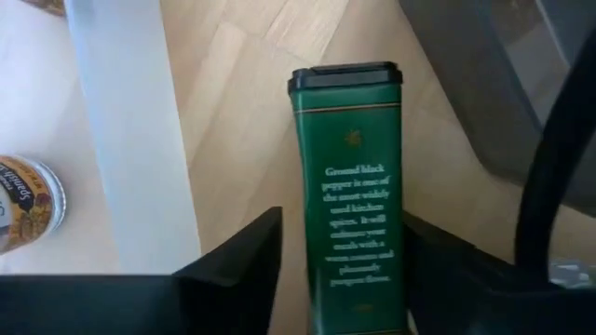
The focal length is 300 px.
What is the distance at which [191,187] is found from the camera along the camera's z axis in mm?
141

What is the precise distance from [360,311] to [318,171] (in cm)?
4.0

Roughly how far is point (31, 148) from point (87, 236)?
0.047 meters

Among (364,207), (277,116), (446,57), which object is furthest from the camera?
(277,116)

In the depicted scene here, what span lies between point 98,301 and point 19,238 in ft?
0.403

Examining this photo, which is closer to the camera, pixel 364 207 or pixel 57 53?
pixel 364 207

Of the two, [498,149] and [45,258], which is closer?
[498,149]

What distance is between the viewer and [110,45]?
0.430 ft

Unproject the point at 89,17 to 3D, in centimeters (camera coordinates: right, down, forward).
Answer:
(-9.1, -6.6, 12.8)

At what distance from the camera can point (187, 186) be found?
0.139 metres

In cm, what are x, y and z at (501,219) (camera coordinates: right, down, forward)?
(9.6, 2.3, 14.3)

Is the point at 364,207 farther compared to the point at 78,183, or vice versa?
the point at 78,183

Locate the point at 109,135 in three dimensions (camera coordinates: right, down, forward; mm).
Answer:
(-87, -16, 137)

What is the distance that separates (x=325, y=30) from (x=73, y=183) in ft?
0.444

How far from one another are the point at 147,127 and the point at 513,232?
7.04 inches

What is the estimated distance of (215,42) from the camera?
0.436ft

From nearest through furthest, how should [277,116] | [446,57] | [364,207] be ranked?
1. [364,207]
2. [446,57]
3. [277,116]

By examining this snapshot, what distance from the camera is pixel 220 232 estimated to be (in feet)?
0.469

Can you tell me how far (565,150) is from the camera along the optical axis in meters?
0.064

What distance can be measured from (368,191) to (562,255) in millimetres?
132

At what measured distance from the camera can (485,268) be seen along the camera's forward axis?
6.3 centimetres

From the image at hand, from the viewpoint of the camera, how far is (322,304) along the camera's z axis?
0.271 ft

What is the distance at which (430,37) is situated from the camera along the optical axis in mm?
119
